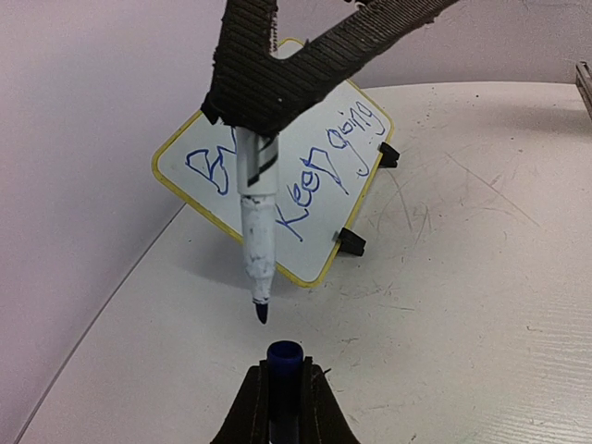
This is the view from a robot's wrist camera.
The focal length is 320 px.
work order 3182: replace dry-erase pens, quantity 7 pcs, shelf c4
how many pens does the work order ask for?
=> 7 pcs
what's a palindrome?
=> it's a word or phrase that reads the same forwards and backwards, like "level".
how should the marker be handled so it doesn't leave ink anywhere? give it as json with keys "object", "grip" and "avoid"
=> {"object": "marker", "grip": "hold it gently by the barrel", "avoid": "touching the exposed tip to anything"}
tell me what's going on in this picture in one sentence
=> a white marker with a dark tip hangs point-down above a dark blue cap held in a black gripper, with a yellow-edged board with blue handwriting behind them on a pale surface.
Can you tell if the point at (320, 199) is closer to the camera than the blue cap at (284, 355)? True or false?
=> false
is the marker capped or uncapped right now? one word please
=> uncapped
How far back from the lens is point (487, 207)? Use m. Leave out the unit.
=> 0.313
